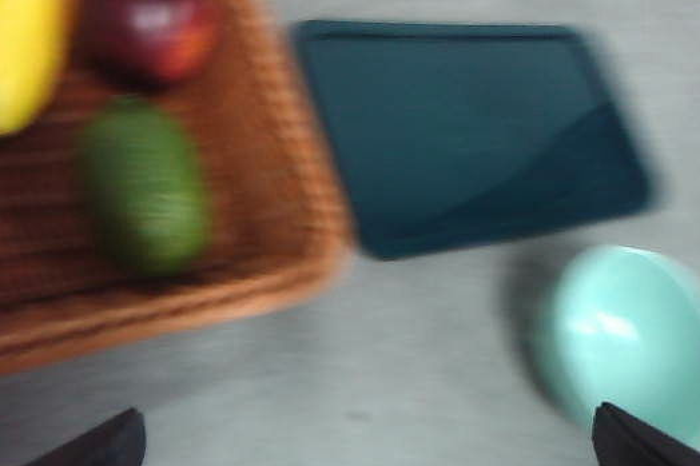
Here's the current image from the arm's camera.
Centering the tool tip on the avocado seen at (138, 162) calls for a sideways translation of four inches to the left.
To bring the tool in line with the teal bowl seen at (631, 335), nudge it right.
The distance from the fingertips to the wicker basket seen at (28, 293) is nine inches.
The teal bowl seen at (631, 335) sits sixteen inches from the camera.
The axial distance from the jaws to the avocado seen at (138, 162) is six inches.
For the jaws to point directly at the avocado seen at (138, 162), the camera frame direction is up.
